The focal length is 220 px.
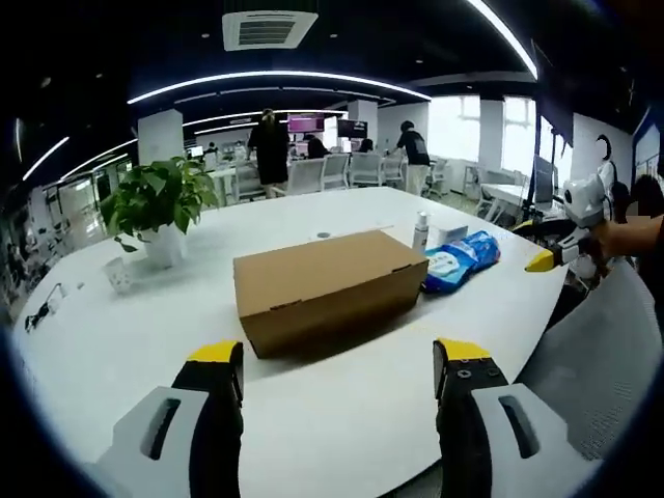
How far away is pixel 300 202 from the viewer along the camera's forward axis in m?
1.006

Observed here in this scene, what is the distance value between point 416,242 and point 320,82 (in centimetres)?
571.0

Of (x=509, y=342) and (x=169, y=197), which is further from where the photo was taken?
(x=169, y=197)

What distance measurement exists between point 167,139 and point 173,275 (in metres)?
5.658

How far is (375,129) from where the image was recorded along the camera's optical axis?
6312 mm

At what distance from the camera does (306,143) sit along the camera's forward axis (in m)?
3.274

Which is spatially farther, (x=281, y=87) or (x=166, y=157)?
(x=281, y=87)

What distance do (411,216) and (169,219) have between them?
81.4 centimetres

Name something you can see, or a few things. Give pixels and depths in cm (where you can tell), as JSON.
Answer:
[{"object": "white table", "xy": [125, 354]}, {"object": "blue wipes pack", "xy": [460, 259], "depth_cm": 45.2}, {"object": "potted plant", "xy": [158, 206], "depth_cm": 37.4}, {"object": "brown cardboard shoe box", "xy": [328, 288], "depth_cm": 27.3}, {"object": "small pump bottle", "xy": [420, 231], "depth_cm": 48.0}]

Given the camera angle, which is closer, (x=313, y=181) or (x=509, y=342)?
(x=509, y=342)

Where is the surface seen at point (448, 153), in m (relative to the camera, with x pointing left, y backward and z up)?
(-2.813, -4.817, 2.415)

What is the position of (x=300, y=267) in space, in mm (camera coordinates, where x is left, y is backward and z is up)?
(59, -319, -31)

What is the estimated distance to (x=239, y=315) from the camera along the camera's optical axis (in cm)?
22.6

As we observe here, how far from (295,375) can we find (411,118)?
22.646 feet

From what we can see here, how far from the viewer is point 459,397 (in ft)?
0.190

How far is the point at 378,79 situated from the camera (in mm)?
4127

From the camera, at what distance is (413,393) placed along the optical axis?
217 millimetres

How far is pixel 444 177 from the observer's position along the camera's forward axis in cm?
449.7
